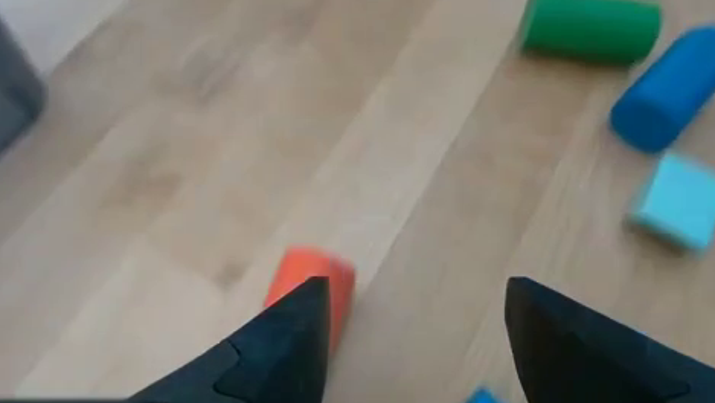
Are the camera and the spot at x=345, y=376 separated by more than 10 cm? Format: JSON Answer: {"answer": true}
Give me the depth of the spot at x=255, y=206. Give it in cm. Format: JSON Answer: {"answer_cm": 21.8}
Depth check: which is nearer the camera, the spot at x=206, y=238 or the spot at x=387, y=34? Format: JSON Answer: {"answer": "spot at x=206, y=238"}
